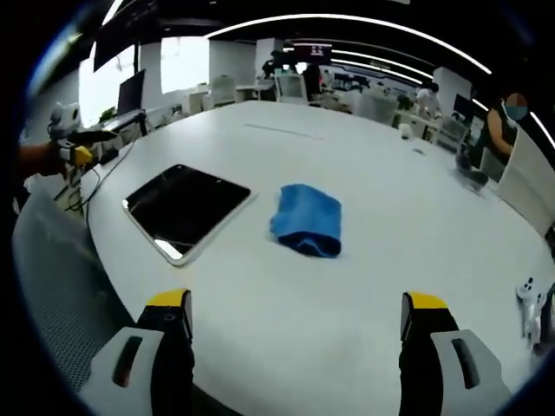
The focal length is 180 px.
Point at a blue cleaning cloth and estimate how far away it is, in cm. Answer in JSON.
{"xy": [305, 224], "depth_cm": 20.3}
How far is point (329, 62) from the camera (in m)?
2.051
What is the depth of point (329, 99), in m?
2.264
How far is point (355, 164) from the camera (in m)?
0.396
